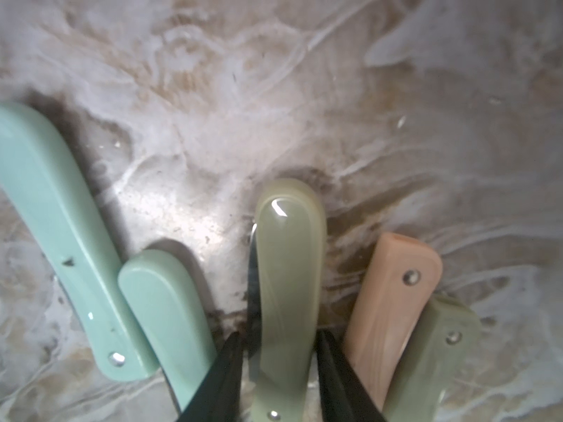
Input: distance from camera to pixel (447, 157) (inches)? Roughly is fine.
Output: Roughly 3 inches.
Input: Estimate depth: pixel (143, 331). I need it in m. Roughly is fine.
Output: Depth: 0.09 metres.
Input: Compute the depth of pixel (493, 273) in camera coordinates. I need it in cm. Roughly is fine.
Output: Somewhere near 9 centimetres.
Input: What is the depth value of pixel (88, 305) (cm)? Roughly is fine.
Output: It's roughly 8 centimetres from the lens.
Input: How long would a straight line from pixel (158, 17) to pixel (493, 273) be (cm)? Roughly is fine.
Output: Roughly 13 centimetres in a straight line.
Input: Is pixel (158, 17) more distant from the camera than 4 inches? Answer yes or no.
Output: No
